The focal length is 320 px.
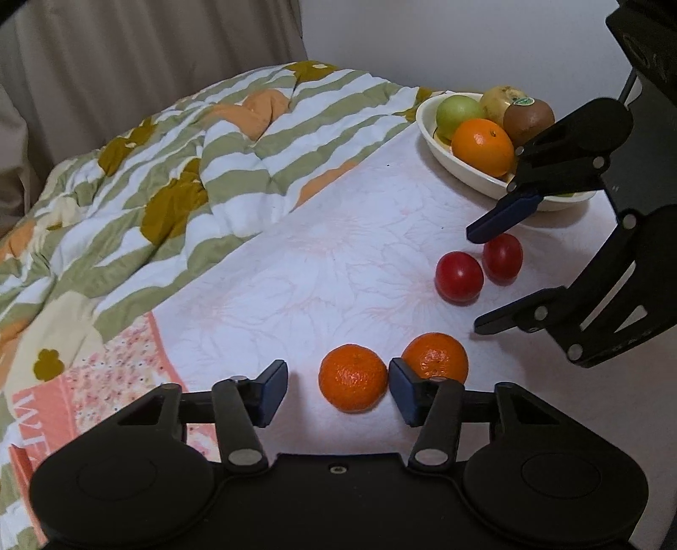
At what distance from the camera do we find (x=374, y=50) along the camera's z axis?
85.0cm

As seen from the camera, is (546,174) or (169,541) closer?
(169,541)

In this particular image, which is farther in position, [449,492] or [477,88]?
[477,88]

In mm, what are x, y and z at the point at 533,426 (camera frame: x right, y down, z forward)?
(50, 34, 65)

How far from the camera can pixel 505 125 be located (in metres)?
0.223

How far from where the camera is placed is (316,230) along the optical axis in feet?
0.783

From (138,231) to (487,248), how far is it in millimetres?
569

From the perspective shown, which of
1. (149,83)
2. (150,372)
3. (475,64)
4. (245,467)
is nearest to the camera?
(245,467)

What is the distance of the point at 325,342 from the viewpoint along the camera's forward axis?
19.0 centimetres

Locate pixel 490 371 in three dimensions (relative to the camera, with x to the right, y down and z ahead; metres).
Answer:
(0.092, 0.046, 0.172)

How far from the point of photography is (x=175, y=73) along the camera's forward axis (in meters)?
0.864

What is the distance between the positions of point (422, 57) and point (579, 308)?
3.306ft

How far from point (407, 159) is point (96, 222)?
62.4cm

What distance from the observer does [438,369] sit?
14.7 cm

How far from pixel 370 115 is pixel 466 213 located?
54.9cm

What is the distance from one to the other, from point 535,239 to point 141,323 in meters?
0.342

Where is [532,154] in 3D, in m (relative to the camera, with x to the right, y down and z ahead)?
(0.116, -0.084, 0.150)

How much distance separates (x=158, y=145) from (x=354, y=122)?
526 millimetres

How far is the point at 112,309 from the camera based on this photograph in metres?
0.427

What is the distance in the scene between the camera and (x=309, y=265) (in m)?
0.219

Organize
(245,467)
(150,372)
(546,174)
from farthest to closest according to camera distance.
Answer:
(150,372) > (546,174) > (245,467)

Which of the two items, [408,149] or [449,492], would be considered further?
[408,149]

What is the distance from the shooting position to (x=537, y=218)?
0.764 ft
